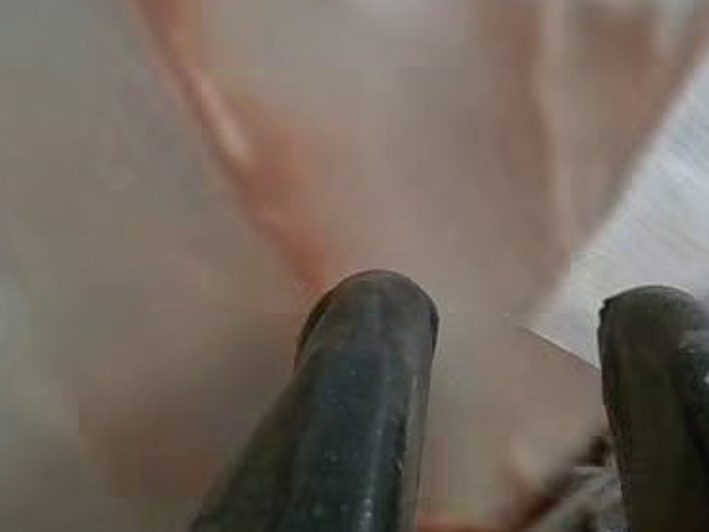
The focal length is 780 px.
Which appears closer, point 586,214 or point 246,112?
point 246,112

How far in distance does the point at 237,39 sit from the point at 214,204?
0.96 inches

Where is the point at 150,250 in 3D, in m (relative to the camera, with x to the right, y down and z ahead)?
(-0.030, -0.002, 0.119)

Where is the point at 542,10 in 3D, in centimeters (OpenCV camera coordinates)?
(3.0, -4.1, 12.1)

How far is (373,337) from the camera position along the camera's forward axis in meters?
0.078

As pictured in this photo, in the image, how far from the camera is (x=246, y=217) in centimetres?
12.1

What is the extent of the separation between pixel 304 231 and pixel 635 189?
0.062 metres

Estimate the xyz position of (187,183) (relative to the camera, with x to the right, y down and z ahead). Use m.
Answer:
(-0.025, -0.012, 0.117)

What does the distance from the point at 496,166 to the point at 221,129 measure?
0.045 metres

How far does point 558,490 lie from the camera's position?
0.156 metres

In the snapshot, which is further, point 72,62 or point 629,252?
point 629,252

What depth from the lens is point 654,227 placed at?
0.142 metres

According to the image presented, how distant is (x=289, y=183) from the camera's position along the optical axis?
0.121m

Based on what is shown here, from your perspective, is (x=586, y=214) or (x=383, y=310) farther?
(x=586, y=214)

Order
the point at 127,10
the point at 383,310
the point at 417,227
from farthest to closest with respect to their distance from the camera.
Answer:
the point at 417,227
the point at 127,10
the point at 383,310

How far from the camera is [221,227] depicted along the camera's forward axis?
12.0 cm

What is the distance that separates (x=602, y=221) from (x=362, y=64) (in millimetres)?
54

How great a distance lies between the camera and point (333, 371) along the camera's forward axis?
70 mm

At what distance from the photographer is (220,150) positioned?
11.7cm

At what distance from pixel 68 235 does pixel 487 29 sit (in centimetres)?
7.0

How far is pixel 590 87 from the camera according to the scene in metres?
0.128

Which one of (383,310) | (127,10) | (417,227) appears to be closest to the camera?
(383,310)

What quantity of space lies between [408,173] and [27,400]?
2.64 inches
